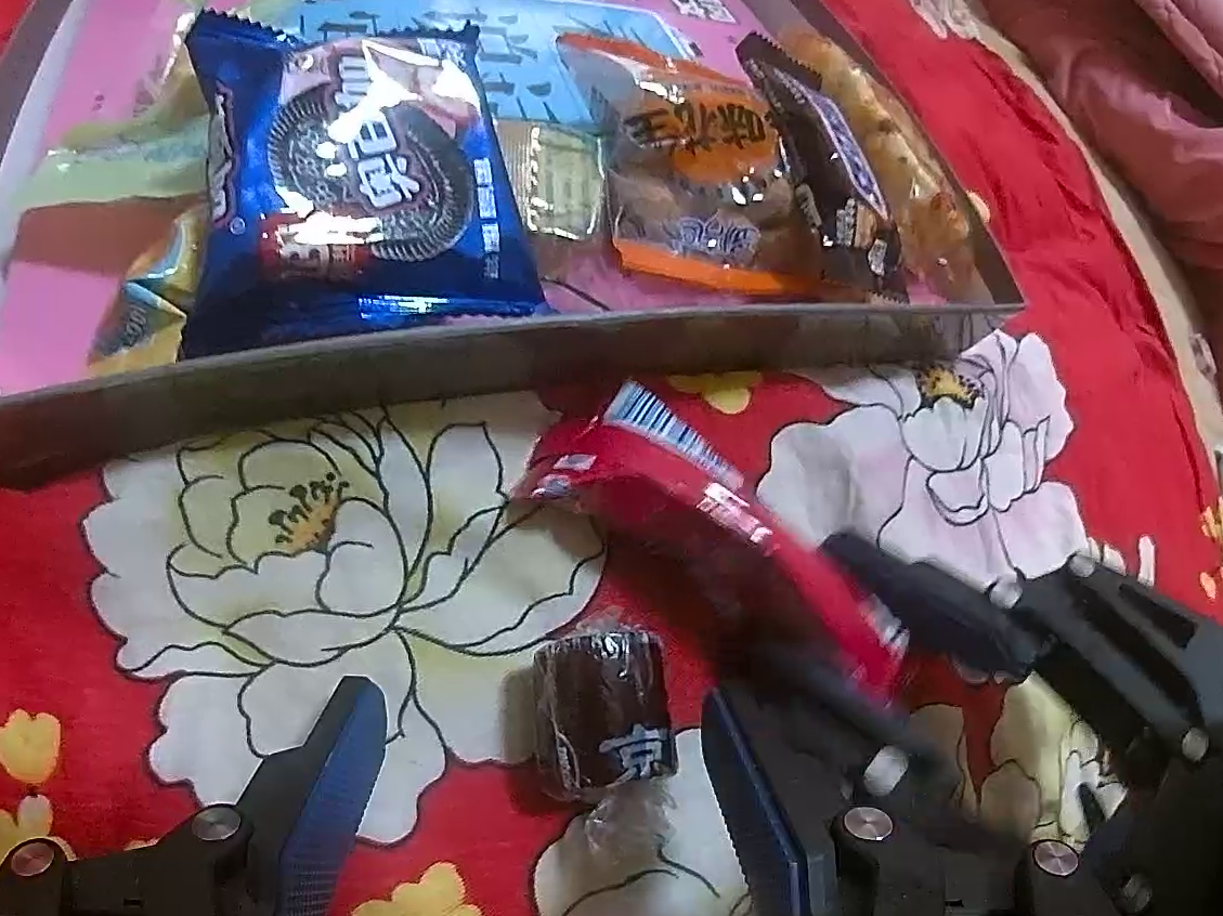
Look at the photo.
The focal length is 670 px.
The breadth of the small dark wrapped sweet is about 24 mm.
The camera sees the small dark wrapped sweet at a depth of 112 mm.
